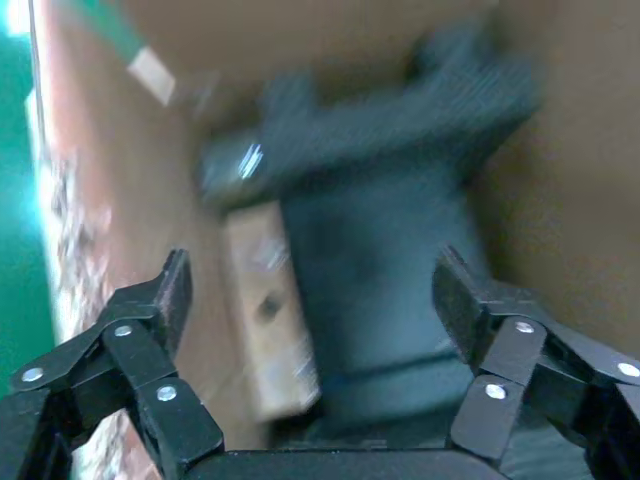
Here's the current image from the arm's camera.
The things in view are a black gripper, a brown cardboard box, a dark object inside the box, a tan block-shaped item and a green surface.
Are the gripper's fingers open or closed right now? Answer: They are open.
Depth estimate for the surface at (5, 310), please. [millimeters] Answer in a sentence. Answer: The surface at (5, 310) sits about 377 mm away.
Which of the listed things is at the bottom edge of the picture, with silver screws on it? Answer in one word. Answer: Gripper
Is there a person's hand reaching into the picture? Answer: No, there is no hand in view.
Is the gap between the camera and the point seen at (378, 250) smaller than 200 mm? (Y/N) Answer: N
